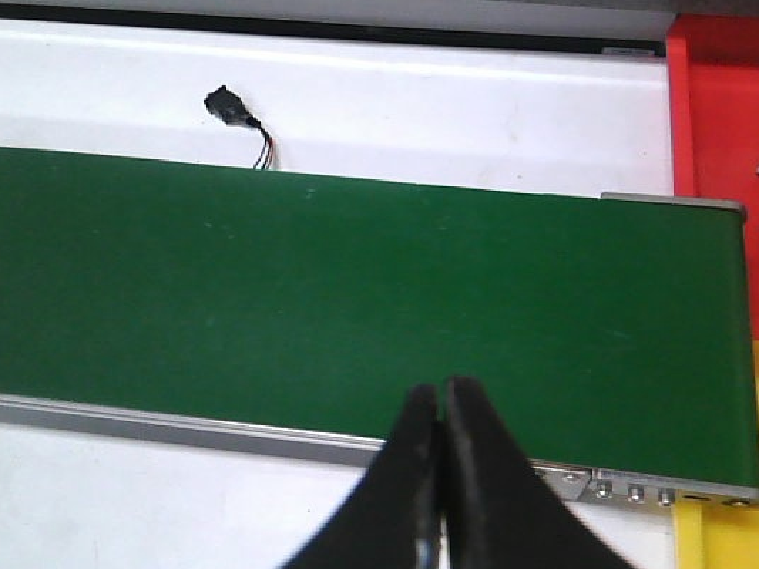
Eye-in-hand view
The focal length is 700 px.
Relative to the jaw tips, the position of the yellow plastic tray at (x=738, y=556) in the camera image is lower.
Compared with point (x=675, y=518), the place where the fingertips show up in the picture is higher.
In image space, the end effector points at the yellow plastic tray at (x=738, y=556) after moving down.
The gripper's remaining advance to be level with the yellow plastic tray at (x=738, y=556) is 0.177 m.
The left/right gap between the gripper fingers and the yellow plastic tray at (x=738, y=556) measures 0.149 m to the right.
